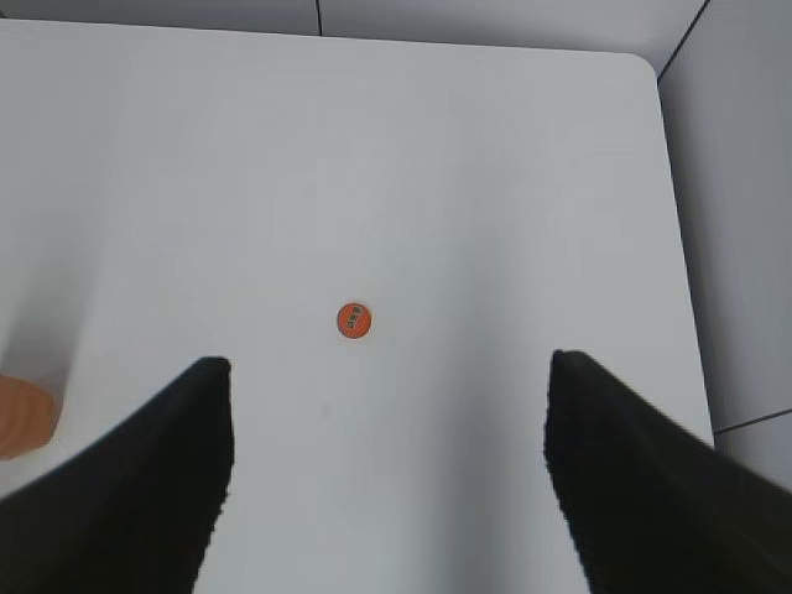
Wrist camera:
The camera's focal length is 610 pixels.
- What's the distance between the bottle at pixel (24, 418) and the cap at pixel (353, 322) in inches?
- I'd say 10 in.
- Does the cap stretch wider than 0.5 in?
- yes
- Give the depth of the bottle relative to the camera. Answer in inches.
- Approximately 18 in.
